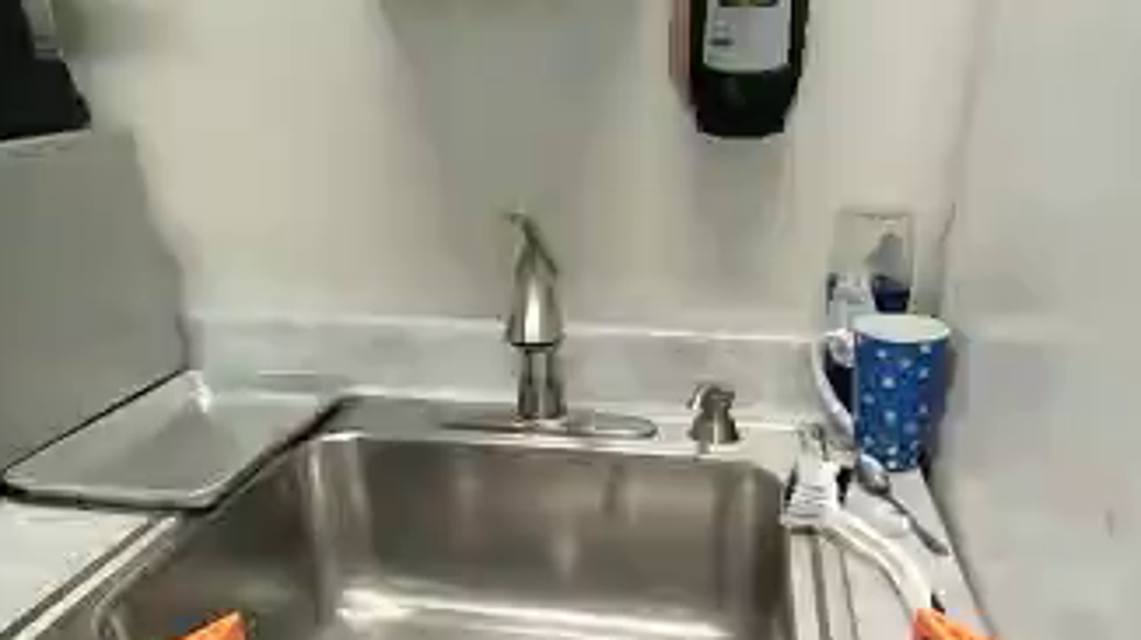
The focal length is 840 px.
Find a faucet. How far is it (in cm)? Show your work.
Location: (533, 306)
Edges: (529, 217), (537, 420)
Span in pixels = √((537 − 529)² + (420 − 217)²) = 203 px
Actual span ≈ 22.3 cm
Distance from the camera = focal length × actual span ÷ span in pixels = 840 × 22.3 ÷ 203 = 92.3 cm
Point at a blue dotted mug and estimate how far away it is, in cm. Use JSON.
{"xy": [901, 344], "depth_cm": 76.4}
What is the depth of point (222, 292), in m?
1.088
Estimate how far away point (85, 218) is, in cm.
89.3
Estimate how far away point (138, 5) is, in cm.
95.0
